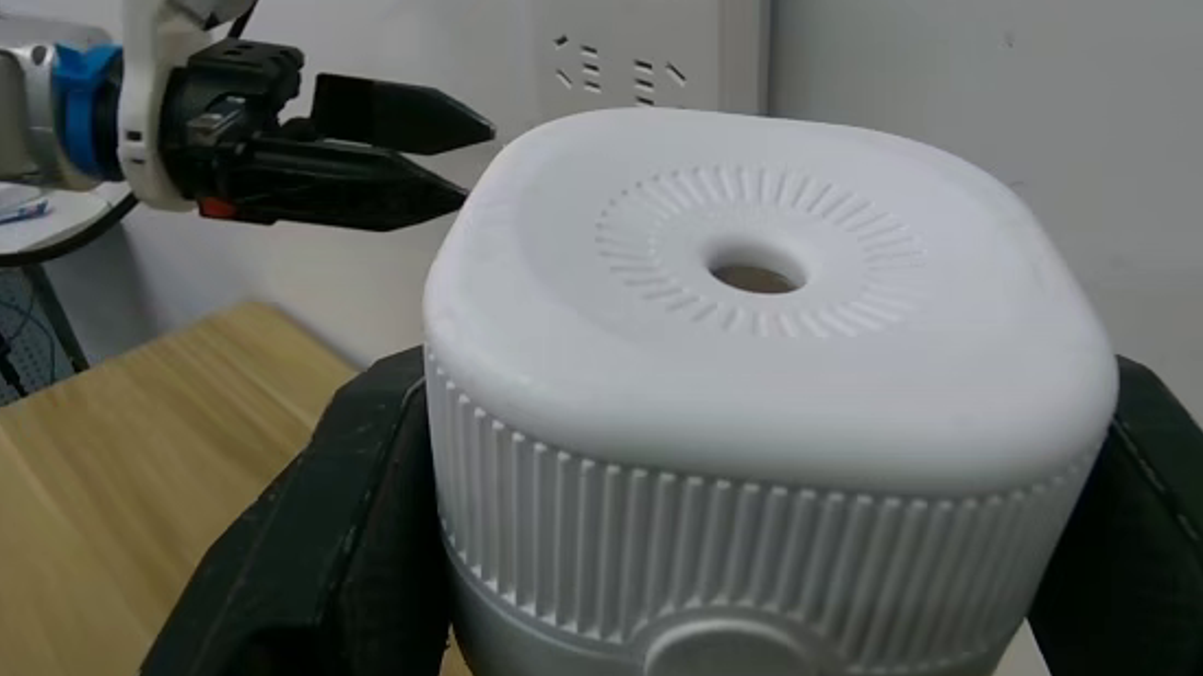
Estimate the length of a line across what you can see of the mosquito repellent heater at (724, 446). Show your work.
Actual span ≈ 5.0 cm
Endpoints: (431, 419), (1083, 480)
Apparent span = √((1083 − 431)² + (480 − 419)²) = 655 px
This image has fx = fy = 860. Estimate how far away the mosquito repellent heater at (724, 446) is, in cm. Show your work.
Distance = focal length × actual span / apparent span = 860 × 5.0 / 655 = 6.6 cm
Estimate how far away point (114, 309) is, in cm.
83.9
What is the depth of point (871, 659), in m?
0.065
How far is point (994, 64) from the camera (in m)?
0.251
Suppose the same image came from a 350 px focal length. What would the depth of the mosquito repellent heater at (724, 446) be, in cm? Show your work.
Distance = focal length × actual span / apparent span = 350 × 5.0 / 655 = 2.7 cm
